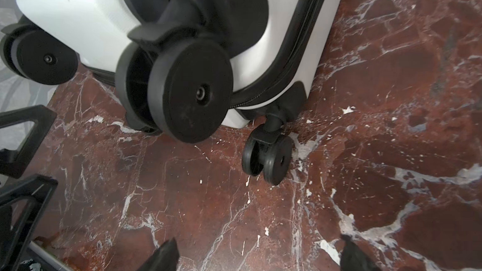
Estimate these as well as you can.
A grasp on the black caster @ (x=268, y=147) requires a jaw opening of about 5.9 cm.
The camera sees the black caster @ (x=268, y=147) at a depth of 23.4 cm.
